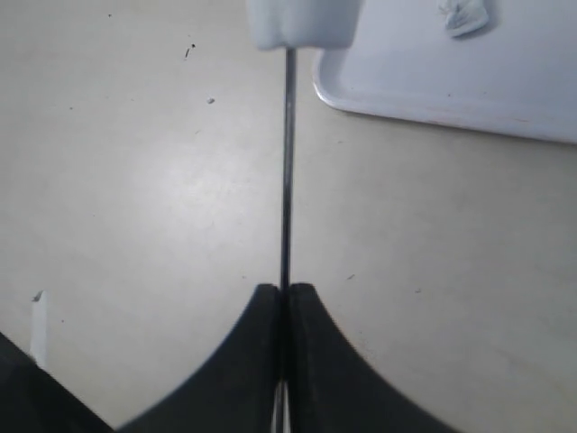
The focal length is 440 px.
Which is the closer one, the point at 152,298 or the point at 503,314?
the point at 503,314

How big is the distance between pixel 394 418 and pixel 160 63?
1.295 ft

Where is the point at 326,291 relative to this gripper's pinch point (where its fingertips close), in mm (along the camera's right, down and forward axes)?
(24, 25, 148)

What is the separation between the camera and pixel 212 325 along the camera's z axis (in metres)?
0.302

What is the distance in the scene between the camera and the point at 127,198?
379mm

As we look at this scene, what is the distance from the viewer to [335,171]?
0.286 m

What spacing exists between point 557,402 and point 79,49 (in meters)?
0.504

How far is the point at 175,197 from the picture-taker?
0.352 m

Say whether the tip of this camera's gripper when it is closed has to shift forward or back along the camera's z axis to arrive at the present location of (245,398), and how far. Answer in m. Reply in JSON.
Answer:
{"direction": "back", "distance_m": 0.053}

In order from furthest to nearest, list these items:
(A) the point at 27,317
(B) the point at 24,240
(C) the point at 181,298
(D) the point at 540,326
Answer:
(B) the point at 24,240 → (A) the point at 27,317 → (C) the point at 181,298 → (D) the point at 540,326

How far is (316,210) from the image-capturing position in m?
0.286

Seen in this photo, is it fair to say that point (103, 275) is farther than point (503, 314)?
Yes

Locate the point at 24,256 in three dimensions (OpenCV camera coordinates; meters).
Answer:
(-0.252, 0.057, 0.431)

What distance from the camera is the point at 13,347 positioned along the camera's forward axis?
397mm

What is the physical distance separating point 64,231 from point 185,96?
169mm

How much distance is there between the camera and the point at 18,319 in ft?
1.345

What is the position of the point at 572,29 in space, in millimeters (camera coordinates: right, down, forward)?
(152, -90, 238)

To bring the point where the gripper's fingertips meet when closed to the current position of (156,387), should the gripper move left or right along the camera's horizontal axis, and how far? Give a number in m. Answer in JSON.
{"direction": "left", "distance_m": 0.091}

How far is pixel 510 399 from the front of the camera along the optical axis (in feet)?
0.686

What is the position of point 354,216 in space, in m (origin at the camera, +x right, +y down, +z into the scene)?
(0.041, 0.011, 0.272)

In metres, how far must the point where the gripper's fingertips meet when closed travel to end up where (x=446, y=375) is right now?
0.144

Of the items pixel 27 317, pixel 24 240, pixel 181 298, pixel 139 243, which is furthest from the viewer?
pixel 24 240

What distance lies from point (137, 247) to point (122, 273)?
0.025 m

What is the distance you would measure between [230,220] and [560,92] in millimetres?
214

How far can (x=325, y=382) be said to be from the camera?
0.072 metres

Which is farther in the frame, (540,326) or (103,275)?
(103,275)

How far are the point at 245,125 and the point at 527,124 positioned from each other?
18.7cm
